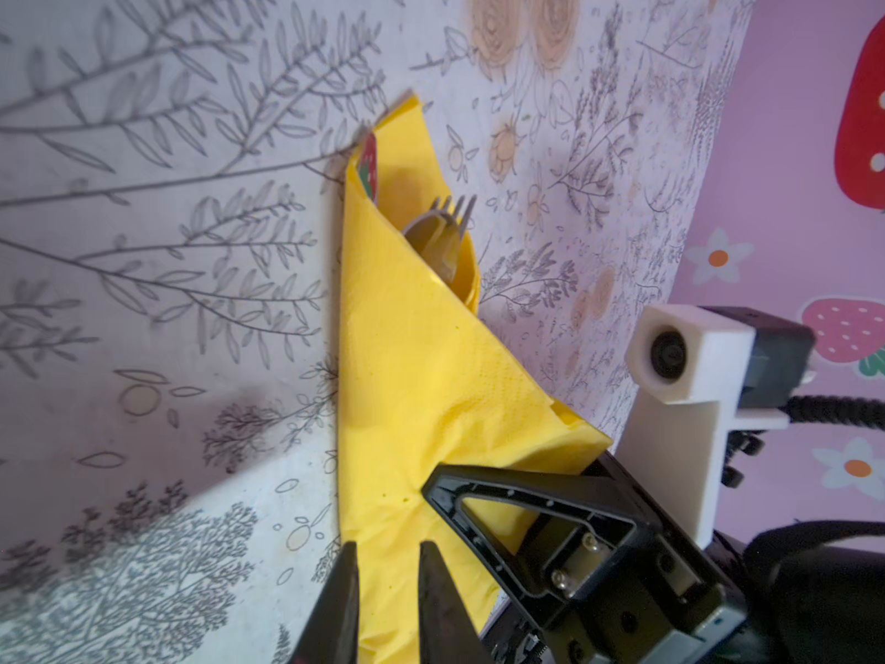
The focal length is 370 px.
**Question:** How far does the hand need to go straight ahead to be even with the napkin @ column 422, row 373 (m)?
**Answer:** 0.041 m

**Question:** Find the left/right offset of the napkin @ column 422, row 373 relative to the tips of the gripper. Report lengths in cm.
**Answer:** Right: 1.1 cm

